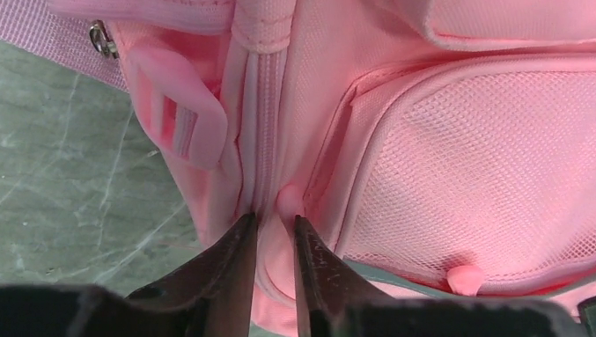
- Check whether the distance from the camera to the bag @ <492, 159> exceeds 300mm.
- No.
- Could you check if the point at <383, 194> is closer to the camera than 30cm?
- Yes.
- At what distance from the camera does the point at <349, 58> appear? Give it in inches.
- 5.1in.
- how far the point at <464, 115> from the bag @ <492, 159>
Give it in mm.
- 26mm.
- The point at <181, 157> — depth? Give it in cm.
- 12.7cm.
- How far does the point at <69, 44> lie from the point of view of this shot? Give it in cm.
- 14.0cm.
